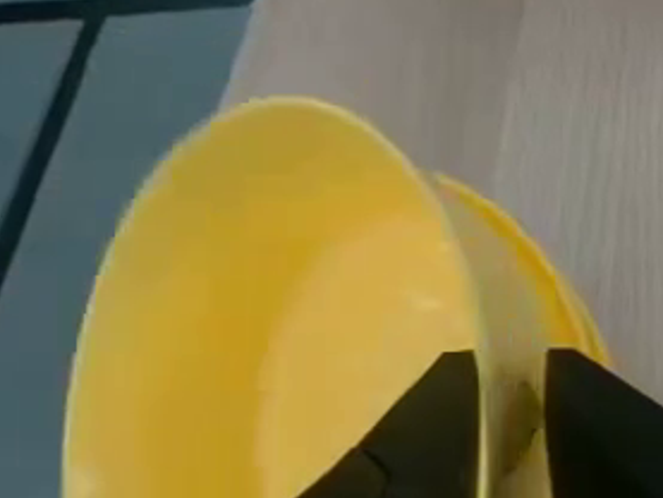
### Estimate the camera's range to the point at (123, 456). Reply in plain English.
168 millimetres.

### what depth is the point at (654, 453) at
Reply in plain English.
Depth: 70 millimetres.

### please estimate depth for the point at (558, 468)
Reply in plain English.
Roughly 93 millimetres from the viewpoint.

### I want to know how far the point at (259, 317) is from the camera. Reply in plain English.
I'd estimate 172 millimetres.

### Has the point at (99, 240) got more than 1000 millimetres of space between it and the camera? Reply YES or NO.
YES

### I want to know how far the point at (221, 3) is from the camera. Reply in plain English.
Roughly 1856 millimetres.

